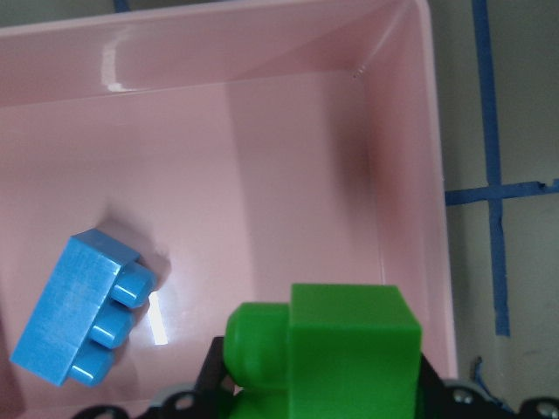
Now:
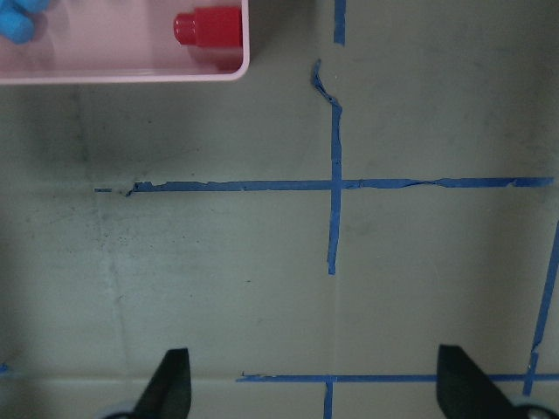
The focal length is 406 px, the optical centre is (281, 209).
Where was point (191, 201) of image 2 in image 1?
out of view
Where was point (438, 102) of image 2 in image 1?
out of view
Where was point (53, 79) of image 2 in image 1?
out of view
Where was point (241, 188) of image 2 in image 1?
out of view
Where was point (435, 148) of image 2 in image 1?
out of view
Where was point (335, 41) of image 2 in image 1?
[498, 333]
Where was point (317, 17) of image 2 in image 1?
[472, 308]
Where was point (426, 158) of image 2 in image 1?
out of view
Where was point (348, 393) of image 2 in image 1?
out of view
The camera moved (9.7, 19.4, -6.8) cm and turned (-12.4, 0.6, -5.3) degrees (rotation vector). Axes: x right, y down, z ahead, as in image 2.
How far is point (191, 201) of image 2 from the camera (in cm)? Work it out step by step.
Same point in image 1: out of view, so can't triangulate
Depth ≈ 42.5 cm
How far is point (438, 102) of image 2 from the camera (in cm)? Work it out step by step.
Same point in image 1: out of view, so can't triangulate
Depth ≈ 39.0 cm
